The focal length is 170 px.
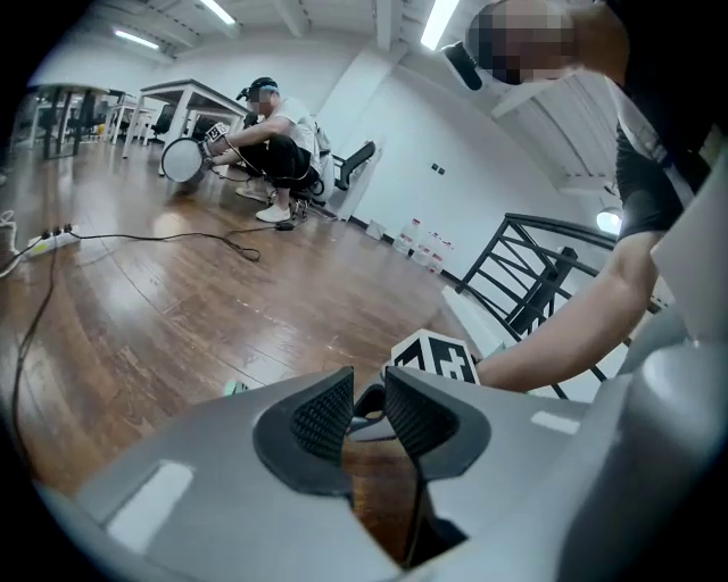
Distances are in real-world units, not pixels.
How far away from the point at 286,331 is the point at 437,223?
8.289ft

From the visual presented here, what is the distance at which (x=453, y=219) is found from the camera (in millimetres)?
2265

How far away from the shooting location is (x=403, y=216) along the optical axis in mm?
2324

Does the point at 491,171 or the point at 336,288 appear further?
the point at 491,171

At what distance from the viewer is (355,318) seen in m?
0.572

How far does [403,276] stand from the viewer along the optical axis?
4.325ft

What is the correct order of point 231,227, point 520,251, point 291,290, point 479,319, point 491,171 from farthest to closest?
point 520,251
point 491,171
point 479,319
point 231,227
point 291,290

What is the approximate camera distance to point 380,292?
854 mm

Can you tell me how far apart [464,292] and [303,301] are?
62.10 inches

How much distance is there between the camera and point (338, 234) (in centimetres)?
141.8

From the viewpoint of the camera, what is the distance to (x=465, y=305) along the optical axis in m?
1.221

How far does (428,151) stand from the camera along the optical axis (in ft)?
6.236

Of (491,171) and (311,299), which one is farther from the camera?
(491,171)

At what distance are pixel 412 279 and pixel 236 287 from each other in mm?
1253

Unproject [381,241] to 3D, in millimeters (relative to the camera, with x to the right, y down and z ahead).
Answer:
(220, -621, 2215)

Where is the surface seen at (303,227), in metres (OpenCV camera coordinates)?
(-0.423, -0.416, 1.103)

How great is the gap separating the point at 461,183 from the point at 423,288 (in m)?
1.874

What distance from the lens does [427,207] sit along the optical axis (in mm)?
2237

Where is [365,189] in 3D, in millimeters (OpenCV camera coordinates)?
(11, -1364, 2165)

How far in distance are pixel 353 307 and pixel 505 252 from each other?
294.2cm

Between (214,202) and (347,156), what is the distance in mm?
1895

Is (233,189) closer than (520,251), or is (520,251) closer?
(233,189)

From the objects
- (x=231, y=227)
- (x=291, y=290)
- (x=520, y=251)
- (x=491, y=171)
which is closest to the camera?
(x=291, y=290)
